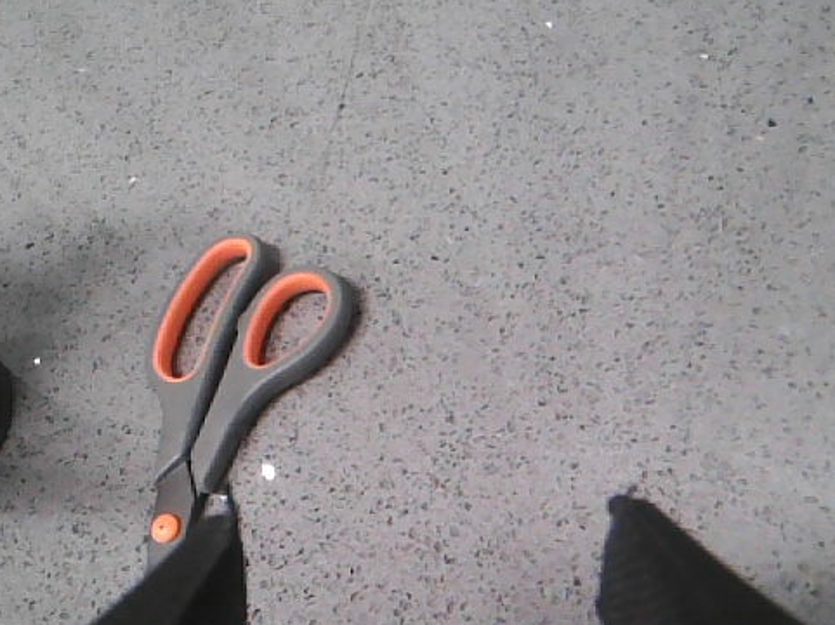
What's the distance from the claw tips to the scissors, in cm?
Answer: 21.2 cm
